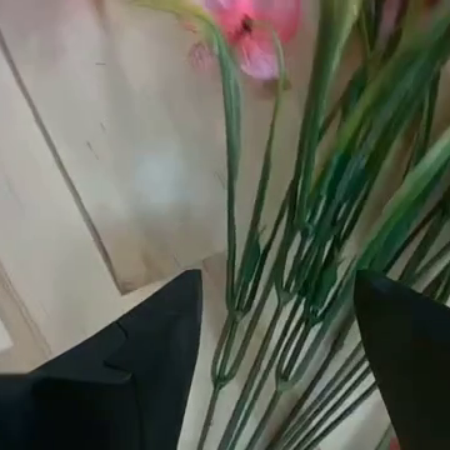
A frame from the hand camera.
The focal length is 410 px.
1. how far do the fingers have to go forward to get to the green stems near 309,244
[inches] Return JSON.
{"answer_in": 1.6}
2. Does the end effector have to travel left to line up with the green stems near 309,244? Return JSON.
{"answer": false}
